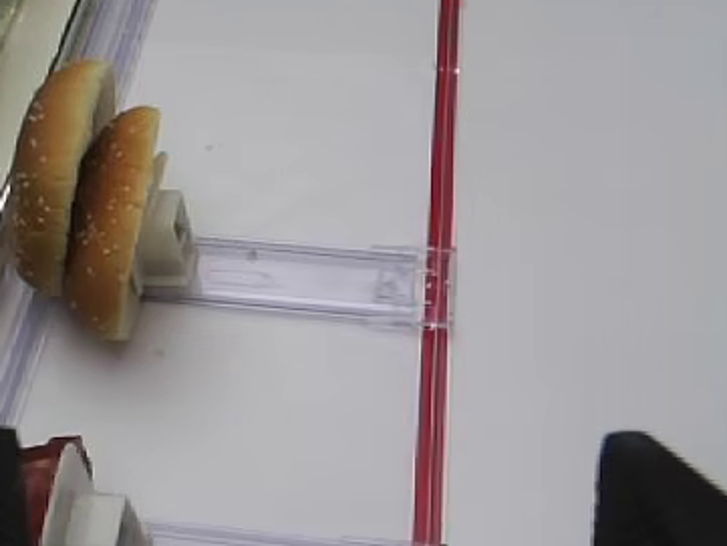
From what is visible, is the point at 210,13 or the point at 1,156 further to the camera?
the point at 210,13

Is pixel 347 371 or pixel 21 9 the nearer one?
pixel 347 371

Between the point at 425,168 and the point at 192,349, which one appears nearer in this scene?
the point at 192,349

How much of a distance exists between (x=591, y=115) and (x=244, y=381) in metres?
0.22

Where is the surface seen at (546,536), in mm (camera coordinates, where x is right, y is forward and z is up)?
(64, 356, -93)

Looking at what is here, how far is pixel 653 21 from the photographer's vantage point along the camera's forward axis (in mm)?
518

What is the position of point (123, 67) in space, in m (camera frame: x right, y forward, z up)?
(-0.121, 0.487, 0.104)

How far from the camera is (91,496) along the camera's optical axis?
31.2 cm

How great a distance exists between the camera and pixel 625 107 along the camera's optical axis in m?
0.48

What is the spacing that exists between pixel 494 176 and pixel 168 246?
0.514 feet

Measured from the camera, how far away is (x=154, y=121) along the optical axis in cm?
36.1

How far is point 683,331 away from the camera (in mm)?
408

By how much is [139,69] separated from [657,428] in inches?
11.58

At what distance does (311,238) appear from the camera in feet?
1.40

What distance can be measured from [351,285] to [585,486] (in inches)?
4.79

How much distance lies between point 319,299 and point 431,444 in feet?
0.26

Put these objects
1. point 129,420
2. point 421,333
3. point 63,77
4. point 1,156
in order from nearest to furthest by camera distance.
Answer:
point 63,77 → point 129,420 → point 421,333 → point 1,156

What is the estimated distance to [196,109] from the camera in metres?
0.47

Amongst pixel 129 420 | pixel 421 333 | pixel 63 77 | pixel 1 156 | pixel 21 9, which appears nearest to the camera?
pixel 63 77

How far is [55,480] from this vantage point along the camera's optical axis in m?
0.30

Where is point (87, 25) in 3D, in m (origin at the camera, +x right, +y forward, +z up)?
(-0.144, 0.502, 0.129)

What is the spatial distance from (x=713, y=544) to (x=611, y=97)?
1.370 feet

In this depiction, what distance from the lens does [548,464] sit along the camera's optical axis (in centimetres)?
37.2
